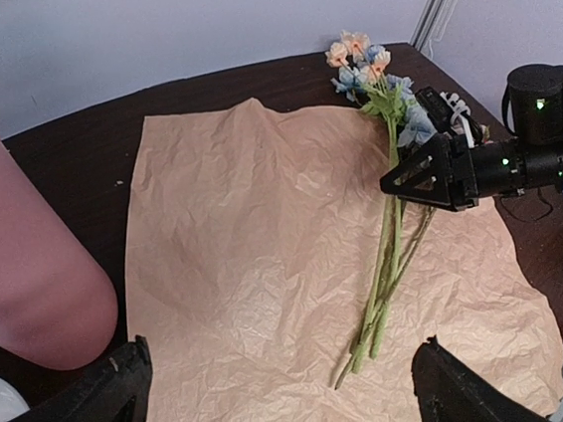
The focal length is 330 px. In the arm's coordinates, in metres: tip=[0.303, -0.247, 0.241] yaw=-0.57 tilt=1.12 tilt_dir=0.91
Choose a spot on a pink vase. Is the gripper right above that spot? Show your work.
Pink vase: pixel (29, 290)
Spot straight below the gripper: (244, 399)
Gap right in the picture ≈ -0.145 m
Gap up in the picture ≈ 0.035 m
Picture right, in the arm's axes = (cos(yaw), sin(yaw)) = (cos(-0.57), sin(-0.57)) = (0.842, -0.540)
Picture up, in the arm's axes = (-sin(yaw), cos(yaw)) = (0.540, 0.842)
Move = gap right × picture right + gap up × picture up = -0.145 × (0.842, -0.540) + 0.035 × (0.540, 0.842) = (-0.103, 0.108) m
New position = tip + move = (0.303, -0.247) + (-0.103, 0.108) = (0.200, -0.139) m
Distance to move = √((-0.103)² + 0.108²) = 0.149 m
Lined up (within 0.02 m)? 0.149 ≥ 0.02, so no
